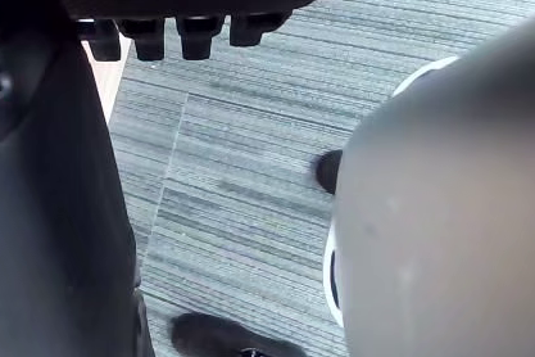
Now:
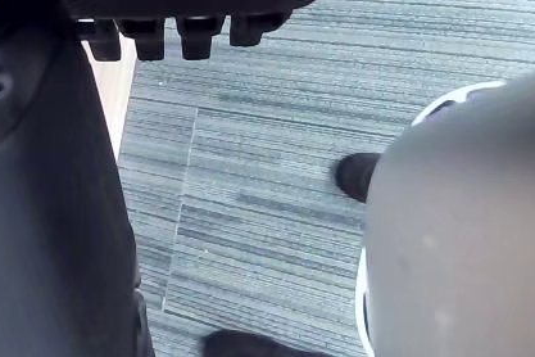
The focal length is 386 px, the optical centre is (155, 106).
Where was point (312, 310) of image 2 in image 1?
[281, 298]
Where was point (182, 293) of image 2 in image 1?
[156, 274]
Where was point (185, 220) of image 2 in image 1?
[165, 202]
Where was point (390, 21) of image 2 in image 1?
[383, 24]
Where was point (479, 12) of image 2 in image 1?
[468, 22]
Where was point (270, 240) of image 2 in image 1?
[246, 229]
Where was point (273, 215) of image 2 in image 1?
[252, 204]
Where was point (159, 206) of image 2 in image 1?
[141, 187]
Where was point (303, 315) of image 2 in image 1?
[272, 303]
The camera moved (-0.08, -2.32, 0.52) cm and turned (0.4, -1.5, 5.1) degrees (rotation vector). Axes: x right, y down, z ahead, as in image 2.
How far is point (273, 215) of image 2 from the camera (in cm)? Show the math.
Same point in image 1: (252, 204)
Lens distortion: small
Without the rotation = (252, 204) rotated by (-0.4, 1.5, -5.1) degrees = (272, 198)
Parallax in y = 198 − 215 = -17 px
Pixels from centre = 198 − 106 = 92 px
Depth = (focal length × move down − pixels from centre × move ahead) ÷ parallax = (386 × (-2.32) − 92 × 0.52) ÷ (-17) = (-895.52 − 47.84) ÷ (-17) = -943.36 ÷ (-17) = 55.5 cm
